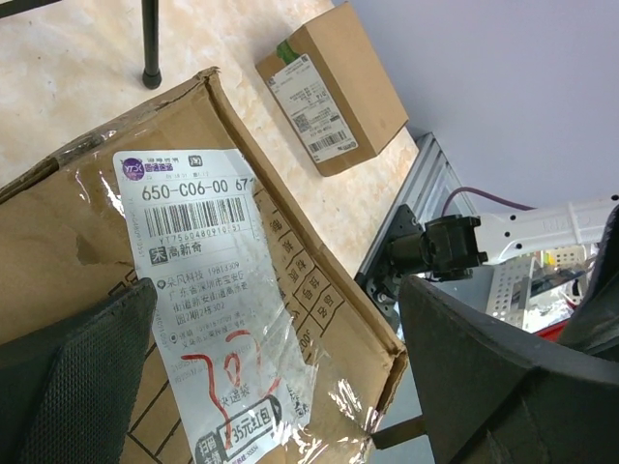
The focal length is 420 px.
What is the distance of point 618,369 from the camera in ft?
0.241

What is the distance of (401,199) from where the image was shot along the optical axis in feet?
2.404

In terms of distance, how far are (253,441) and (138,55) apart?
404 mm

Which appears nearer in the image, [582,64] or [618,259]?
[618,259]

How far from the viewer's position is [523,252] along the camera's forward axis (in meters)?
0.525

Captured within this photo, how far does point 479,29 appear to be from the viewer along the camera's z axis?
69.2 centimetres

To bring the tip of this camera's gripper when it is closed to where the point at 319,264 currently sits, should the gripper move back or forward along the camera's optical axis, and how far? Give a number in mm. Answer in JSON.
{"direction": "forward", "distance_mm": 65}

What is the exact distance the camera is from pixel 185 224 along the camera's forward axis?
16.1 centimetres

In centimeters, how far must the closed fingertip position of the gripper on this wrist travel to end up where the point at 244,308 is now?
3.4

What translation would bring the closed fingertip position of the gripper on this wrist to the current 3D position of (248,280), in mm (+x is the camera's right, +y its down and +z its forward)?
(-15, 2, 32)

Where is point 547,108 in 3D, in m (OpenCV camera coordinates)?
(0.403, -0.209, 0.736)

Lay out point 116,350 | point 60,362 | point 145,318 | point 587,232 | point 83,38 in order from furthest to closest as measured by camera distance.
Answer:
point 587,232 > point 83,38 > point 145,318 > point 116,350 > point 60,362

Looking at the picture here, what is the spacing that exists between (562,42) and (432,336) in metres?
0.719

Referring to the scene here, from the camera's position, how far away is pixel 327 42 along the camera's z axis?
49.8cm

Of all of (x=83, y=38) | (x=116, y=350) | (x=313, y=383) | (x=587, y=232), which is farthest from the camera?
(x=587, y=232)

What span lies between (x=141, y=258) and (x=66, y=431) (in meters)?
0.071

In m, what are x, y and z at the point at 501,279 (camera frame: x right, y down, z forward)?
(0.405, 0.102, 0.916)

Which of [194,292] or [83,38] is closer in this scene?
[194,292]

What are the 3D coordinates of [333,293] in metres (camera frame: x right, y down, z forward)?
(0.012, 0.032, 0.216)

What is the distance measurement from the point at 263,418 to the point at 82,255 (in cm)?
9.5

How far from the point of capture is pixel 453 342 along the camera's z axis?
0.348ft

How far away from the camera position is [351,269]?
23.90 inches

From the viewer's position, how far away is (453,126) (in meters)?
0.830

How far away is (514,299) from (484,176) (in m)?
0.252

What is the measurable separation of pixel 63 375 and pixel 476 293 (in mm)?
880

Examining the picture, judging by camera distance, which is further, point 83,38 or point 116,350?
point 83,38

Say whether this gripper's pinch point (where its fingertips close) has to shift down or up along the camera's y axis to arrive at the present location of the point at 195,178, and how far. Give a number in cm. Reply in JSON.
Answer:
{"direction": "up", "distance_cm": 4.2}
